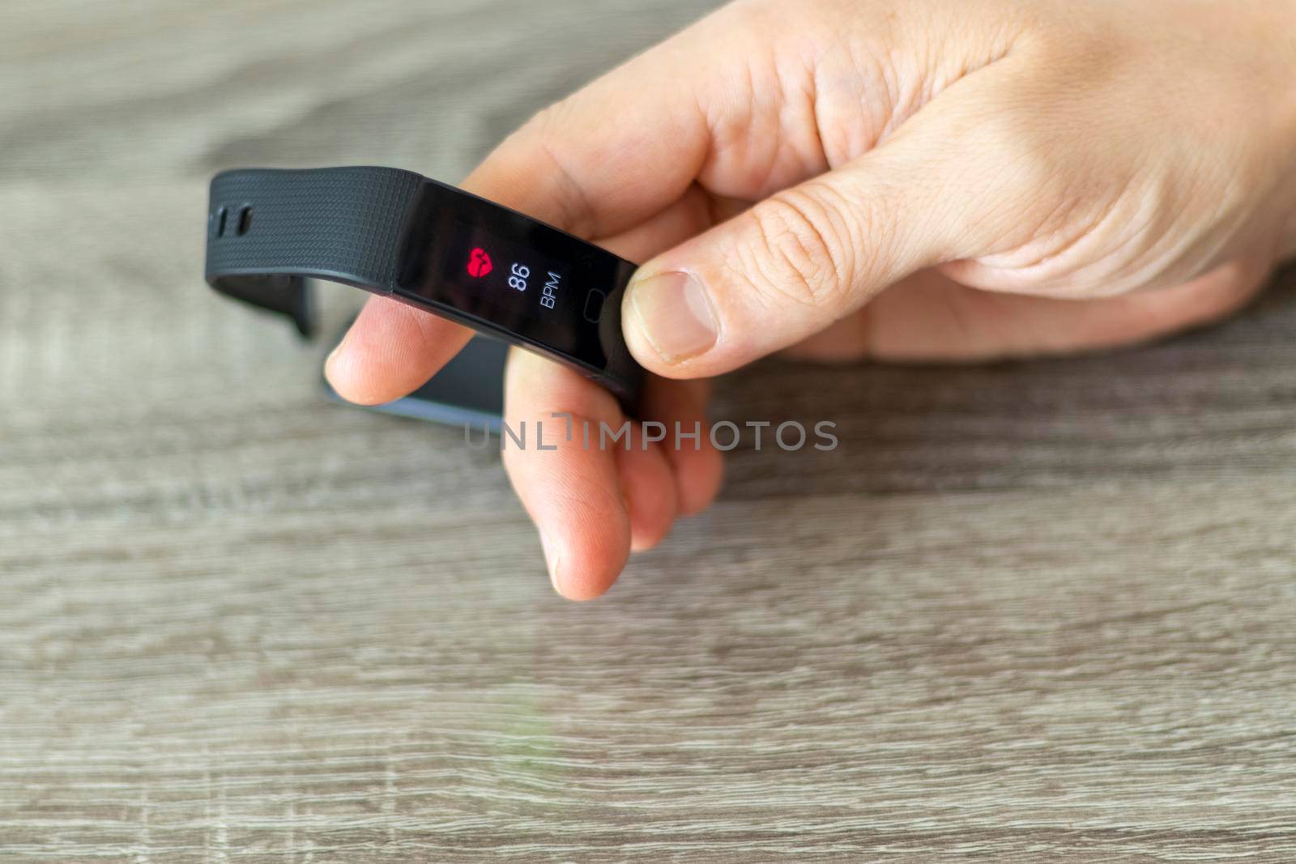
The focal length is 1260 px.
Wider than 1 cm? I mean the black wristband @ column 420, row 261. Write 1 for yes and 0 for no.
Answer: 1
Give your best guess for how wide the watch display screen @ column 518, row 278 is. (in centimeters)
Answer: Somewhere near 2.0 cm.
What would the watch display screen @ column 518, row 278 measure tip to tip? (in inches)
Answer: 1.5 in or so.
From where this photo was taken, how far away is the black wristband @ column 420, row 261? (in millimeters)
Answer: It's 209 mm away.
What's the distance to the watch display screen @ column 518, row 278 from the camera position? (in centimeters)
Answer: The depth is 21.8 cm.
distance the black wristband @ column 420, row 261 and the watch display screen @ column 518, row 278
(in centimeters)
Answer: About 1.8 cm, straight-line.
